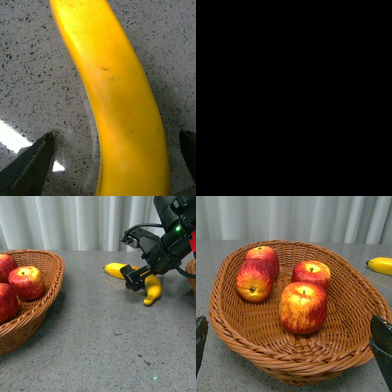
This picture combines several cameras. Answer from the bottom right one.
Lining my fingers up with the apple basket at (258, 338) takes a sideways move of 22 mm to the left.
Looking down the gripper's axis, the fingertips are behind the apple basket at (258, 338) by 112 mm.
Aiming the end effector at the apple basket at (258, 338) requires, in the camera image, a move down.
